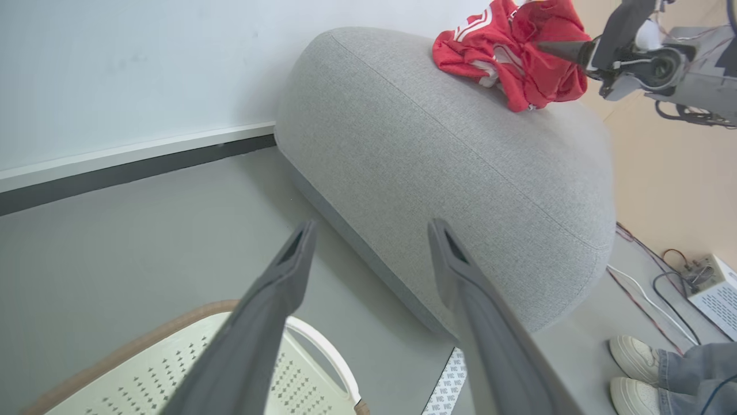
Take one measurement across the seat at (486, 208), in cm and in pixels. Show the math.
Real span ≈ 51.4 cm
Opposite edges: (275, 118), (607, 260)
Span in pixels = √((607 - 275)² + (260 - 118)²) = 361 px
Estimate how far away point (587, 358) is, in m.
0.610
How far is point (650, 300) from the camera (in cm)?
86.3
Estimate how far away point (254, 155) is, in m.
0.611
